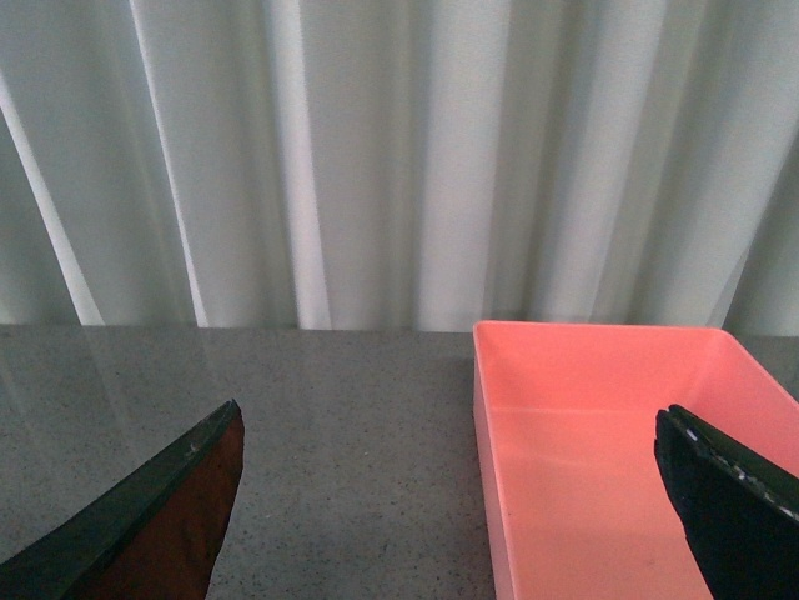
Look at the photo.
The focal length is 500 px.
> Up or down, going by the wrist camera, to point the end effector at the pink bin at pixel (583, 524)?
down
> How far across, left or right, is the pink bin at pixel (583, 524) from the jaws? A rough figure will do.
14 cm right
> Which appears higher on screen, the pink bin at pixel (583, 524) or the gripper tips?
the gripper tips
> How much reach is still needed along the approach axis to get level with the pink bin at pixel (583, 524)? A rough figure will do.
19 cm
